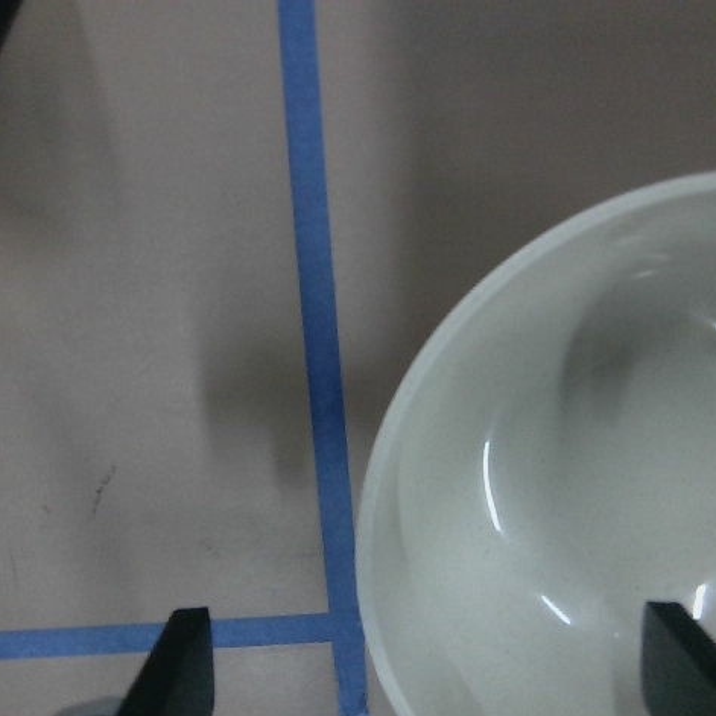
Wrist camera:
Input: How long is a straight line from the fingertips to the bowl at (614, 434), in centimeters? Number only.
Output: 8.4
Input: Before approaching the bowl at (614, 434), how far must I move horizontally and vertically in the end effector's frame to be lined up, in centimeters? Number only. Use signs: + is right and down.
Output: [5.9, -3.3]
